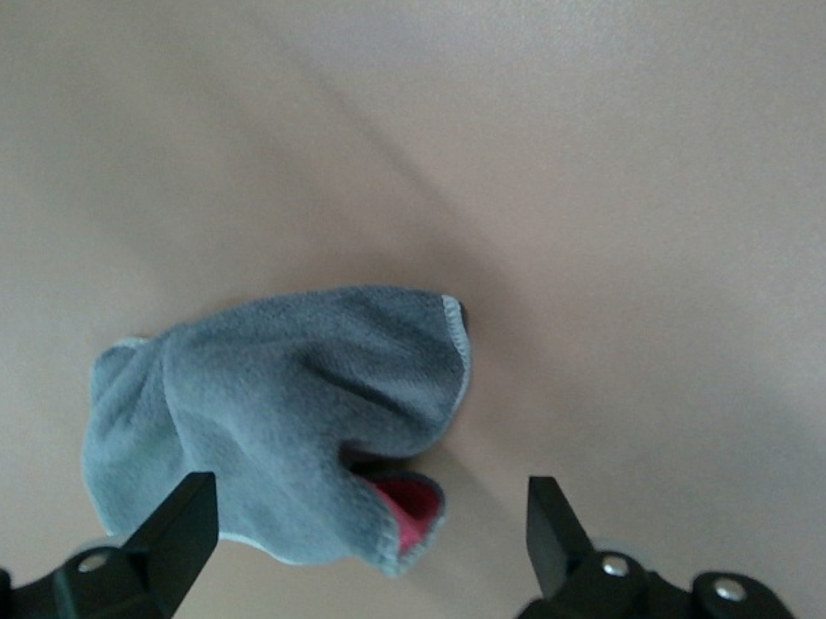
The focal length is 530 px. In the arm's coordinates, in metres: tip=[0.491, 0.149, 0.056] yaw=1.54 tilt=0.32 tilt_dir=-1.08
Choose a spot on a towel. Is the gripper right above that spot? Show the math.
Towel: pixel (276, 392)
Going straight down, the gripper lands at: (377, 485)
Gap right in the picture ≈ -0.033 m
Gap up in the picture ≈ 0.027 m
Picture right, in the arm's axes = (cos(yaw), sin(yaw)) = (cos(1.54), sin(1.54)) = (0.031, 1.000)
Picture up, in the arm's axes = (-sin(yaw), cos(yaw)) = (-1.000, 0.031)
Move = gap right × picture right + gap up × picture up = -0.033 × (0.031, 1.000) + 0.027 × (-1.000, 0.031) = (-0.028, -0.032) m
Goal = tip + move = (0.491, 0.149) + (-0.028, -0.032) = (0.463, 0.117) m
Distance to move = √((-0.028)² + (-0.032)²) = 0.043 m
Lined up (within 0.02 m)? 0.043 ≥ 0.02, so no
